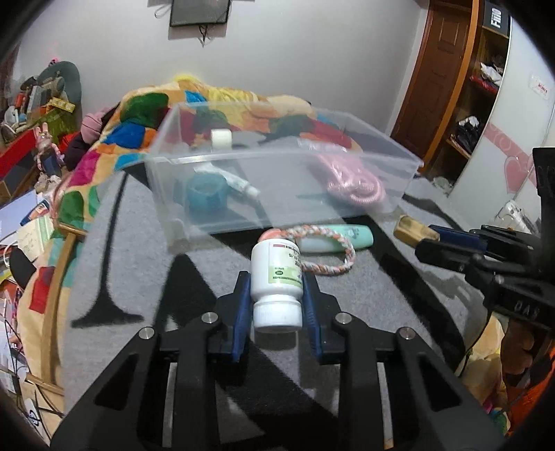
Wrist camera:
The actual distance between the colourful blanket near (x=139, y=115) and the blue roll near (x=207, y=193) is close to 58.0cm.
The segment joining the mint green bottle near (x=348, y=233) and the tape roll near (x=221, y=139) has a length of 17.6cm.
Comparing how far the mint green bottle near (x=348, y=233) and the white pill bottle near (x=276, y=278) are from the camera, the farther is the mint green bottle.
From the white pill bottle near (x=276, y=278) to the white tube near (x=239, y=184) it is 7.1cm.
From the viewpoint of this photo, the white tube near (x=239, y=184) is 14.3cm away.
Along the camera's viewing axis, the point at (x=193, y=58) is 109.9cm out.
